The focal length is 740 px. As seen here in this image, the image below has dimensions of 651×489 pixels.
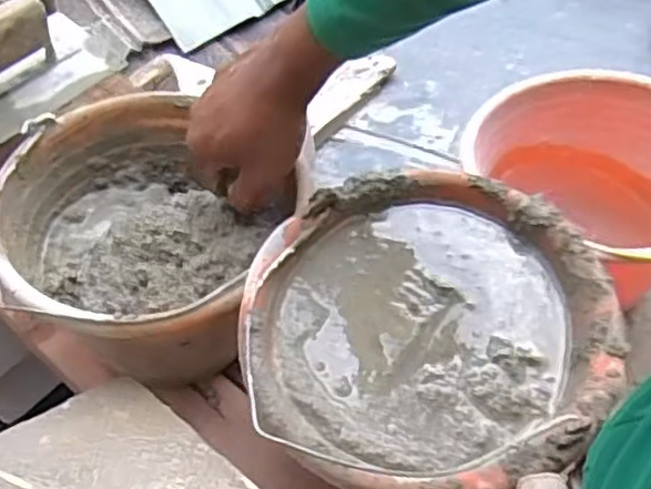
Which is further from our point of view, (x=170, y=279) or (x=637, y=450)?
(x=170, y=279)

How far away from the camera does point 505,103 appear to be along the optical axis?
93.1 centimetres

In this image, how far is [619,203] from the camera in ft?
3.190

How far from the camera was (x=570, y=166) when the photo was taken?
0.992 m

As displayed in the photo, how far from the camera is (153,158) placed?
68.0cm

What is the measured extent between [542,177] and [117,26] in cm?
125.6

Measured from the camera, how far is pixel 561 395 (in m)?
0.506

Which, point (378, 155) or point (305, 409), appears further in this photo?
point (378, 155)

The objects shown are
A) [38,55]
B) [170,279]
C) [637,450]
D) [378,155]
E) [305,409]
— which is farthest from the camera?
[378,155]

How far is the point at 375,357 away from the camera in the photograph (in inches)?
19.99

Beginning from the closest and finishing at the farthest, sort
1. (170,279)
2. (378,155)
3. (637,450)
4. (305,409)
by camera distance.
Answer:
1. (637,450)
2. (305,409)
3. (170,279)
4. (378,155)

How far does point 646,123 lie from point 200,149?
618mm

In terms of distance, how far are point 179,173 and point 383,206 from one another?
220mm

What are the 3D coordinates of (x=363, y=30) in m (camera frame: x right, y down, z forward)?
(0.022, -0.130, 0.468)

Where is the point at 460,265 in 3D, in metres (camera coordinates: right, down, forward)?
(0.099, 0.016, 0.559)

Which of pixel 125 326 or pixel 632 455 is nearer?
pixel 632 455

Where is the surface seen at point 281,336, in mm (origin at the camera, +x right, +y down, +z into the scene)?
(-31, 63, 506)

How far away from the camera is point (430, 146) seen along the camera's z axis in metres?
1.191

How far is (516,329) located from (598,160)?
1.725 feet

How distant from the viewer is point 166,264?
1.820ft

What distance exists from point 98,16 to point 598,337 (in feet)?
5.423

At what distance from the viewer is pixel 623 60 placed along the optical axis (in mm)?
1317

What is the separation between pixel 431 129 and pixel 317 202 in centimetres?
71.9
